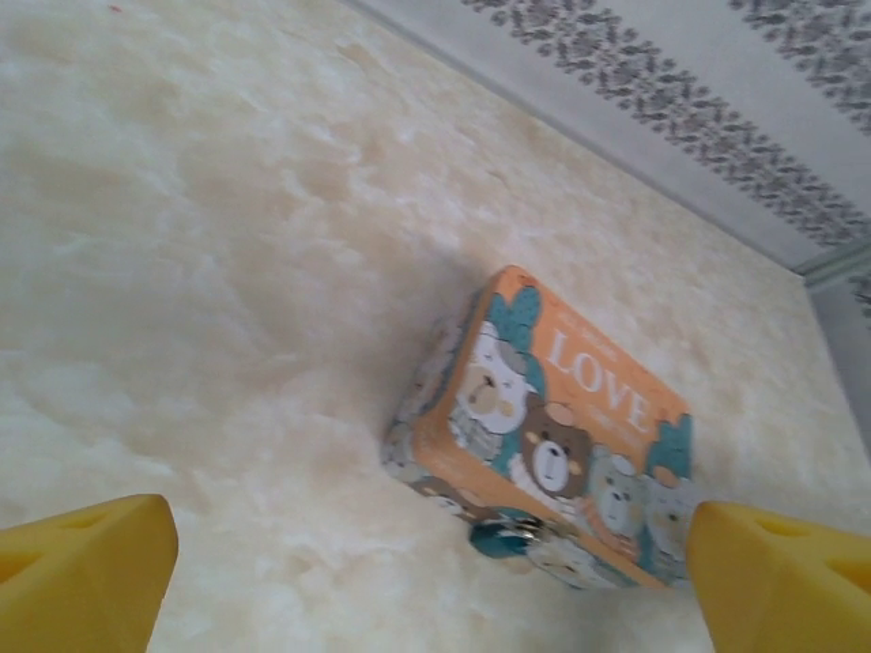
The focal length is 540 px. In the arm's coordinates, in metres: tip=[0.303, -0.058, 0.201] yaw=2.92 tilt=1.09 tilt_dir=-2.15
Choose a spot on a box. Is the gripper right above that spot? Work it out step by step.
Box: pixel (531, 418)
Where the gripper would land: (185, 592)
Gap right in the picture ≈ 0.137 m
Gap up in the picture ≈ 0.084 m
Picture right, in the arm's axes = (cos(yaw), sin(yaw)) = (cos(2.92), sin(2.92)) = (-0.976, 0.220)
Picture up, in the arm's axes = (-sin(yaw), cos(yaw)) = (-0.220, -0.976)
Move = gap right · picture right + gap up · picture up = 0.137 · (-0.976, 0.220) + 0.084 · (-0.220, -0.976) = (-0.152, -0.052) m
Target = tip + move = (0.303, -0.058) + (-0.152, -0.052) = (0.151, -0.110) m
Distance to move = √((-0.152)² + (-0.052)²) = 0.161 m
Lined up (within 0.02 m)? 0.161 ≥ 0.02, so no
